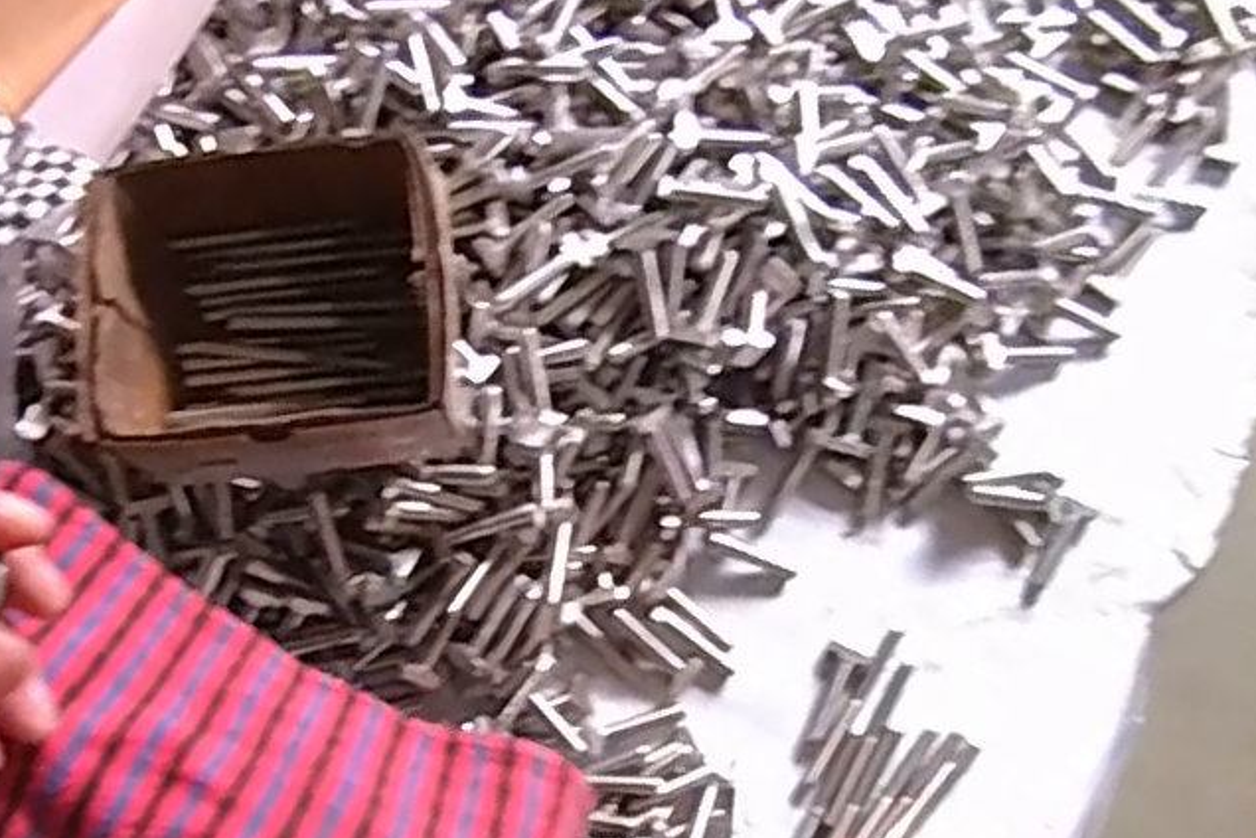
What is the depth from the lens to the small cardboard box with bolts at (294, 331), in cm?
53.4
